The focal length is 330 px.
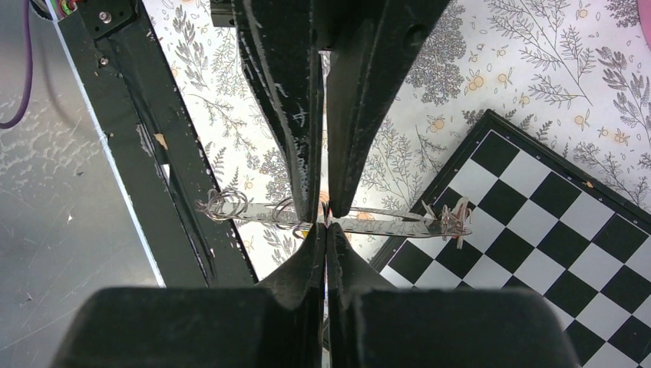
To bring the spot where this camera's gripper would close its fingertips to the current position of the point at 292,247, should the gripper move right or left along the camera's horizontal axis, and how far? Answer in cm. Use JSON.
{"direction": "left", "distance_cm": 4.3}

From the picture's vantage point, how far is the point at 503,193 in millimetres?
337

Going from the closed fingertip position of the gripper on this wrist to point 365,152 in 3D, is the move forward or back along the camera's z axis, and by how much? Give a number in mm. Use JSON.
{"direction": "back", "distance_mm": 27}

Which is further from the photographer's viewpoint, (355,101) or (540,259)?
(540,259)

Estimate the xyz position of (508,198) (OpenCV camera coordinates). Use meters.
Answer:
(0.183, 0.011, 0.336)

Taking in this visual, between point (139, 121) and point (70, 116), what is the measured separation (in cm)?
10.9

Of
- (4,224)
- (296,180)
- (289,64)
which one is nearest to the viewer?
(289,64)

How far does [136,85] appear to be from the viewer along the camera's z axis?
1.402 feet

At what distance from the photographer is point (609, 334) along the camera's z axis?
1.069 ft

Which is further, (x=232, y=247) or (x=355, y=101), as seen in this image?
(x=232, y=247)

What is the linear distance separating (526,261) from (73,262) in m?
0.571

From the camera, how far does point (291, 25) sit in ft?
0.289

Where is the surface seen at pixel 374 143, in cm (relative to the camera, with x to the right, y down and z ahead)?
(5.2, -5.0, 37.9)

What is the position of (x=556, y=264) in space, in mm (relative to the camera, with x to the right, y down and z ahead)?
(229, 77, 331)

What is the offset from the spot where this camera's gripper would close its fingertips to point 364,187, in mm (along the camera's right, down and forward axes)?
(42, -19, 234)

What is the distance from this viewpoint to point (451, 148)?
14.32 inches

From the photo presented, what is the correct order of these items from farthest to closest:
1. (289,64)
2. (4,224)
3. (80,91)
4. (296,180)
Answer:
(4,224)
(80,91)
(296,180)
(289,64)

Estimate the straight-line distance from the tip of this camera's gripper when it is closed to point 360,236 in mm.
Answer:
243

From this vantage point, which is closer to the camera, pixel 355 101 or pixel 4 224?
pixel 355 101

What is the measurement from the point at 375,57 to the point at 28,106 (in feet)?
1.861

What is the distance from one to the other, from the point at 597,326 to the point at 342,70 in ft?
1.251

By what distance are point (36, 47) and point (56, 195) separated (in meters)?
0.206

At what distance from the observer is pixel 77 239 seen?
45.5 centimetres

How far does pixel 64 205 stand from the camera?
1.495 feet

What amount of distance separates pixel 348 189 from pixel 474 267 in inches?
10.63

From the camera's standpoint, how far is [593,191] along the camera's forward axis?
1.055ft

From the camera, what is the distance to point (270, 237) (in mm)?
406
